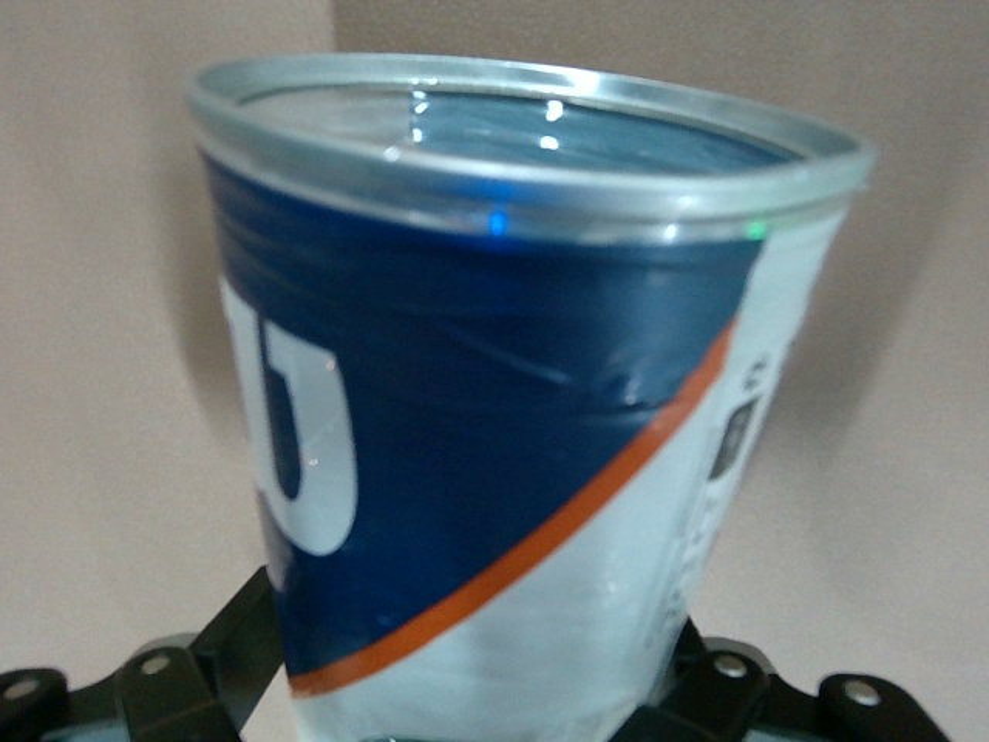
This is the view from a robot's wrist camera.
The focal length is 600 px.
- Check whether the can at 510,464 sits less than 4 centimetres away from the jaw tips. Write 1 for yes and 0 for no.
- 0
